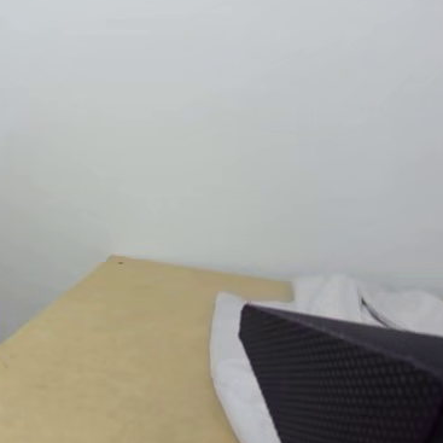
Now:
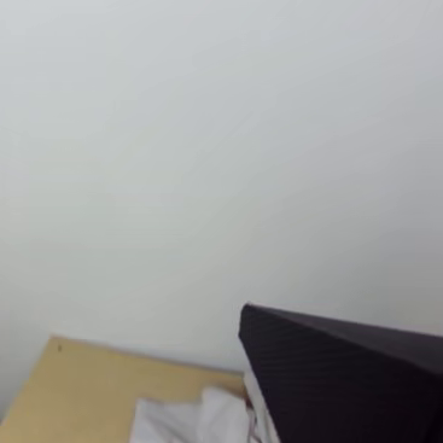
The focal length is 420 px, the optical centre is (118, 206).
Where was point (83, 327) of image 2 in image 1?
[147, 237]
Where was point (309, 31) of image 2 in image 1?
out of view
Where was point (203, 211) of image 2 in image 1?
[268, 75]
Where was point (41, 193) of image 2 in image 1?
[109, 75]
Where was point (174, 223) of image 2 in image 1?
[242, 90]
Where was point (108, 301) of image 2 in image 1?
[175, 195]
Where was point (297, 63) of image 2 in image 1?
out of view
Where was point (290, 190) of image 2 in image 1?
[345, 48]
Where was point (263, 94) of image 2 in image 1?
out of view
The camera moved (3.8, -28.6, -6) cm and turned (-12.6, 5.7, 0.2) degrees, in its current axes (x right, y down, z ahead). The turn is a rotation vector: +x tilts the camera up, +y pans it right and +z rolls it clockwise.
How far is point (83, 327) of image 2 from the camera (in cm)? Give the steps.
Match in image 1: (147, 237)
Lens distortion: too large to triangulate
Depth ≈ 66.0 cm
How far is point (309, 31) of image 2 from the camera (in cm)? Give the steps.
Match in image 1: out of view, so can't triangulate
Depth ≈ 40.5 cm
